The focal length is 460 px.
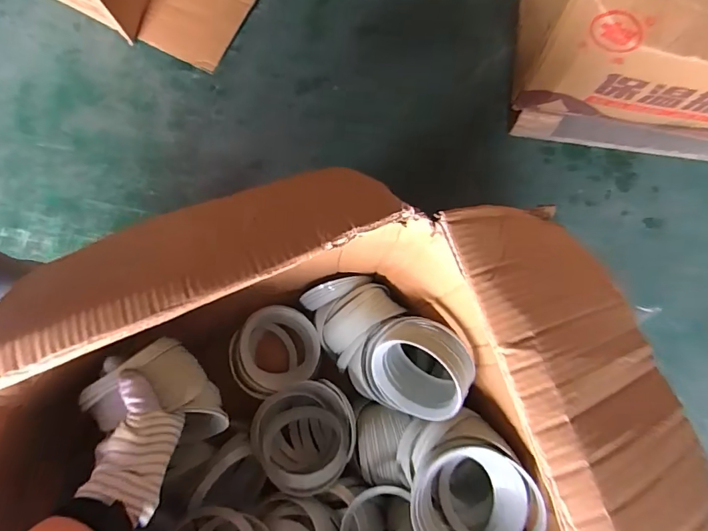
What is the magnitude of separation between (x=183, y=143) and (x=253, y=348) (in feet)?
2.190

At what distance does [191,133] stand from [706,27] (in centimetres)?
103.3

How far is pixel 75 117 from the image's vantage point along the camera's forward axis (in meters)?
1.162

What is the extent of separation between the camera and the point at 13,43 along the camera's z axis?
4.044 feet

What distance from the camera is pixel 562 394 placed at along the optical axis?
40.1 centimetres

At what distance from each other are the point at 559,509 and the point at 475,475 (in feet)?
0.664

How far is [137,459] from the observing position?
1.365ft

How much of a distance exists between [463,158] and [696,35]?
0.479m

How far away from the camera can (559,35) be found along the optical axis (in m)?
0.750

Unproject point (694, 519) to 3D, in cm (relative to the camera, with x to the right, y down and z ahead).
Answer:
(30.5, 22.7, 40.9)

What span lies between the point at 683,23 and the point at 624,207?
1.421ft

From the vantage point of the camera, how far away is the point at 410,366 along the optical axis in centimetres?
58.6

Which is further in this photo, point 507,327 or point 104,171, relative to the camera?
point 104,171

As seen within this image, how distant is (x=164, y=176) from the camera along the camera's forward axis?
111.1 centimetres

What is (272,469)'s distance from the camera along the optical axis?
22.49 inches

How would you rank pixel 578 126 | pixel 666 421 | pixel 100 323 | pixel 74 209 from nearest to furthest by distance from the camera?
pixel 100 323 → pixel 666 421 → pixel 578 126 → pixel 74 209

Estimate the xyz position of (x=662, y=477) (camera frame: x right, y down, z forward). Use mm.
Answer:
(278, 191, 411)

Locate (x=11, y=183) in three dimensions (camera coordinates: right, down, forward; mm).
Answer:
(-838, -200, 1119)

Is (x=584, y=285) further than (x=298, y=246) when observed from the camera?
Yes

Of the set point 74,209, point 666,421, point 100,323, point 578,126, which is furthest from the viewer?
point 74,209

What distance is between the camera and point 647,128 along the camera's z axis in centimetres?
91.3

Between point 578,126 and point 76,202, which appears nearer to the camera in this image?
point 578,126

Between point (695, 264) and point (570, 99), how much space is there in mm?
491
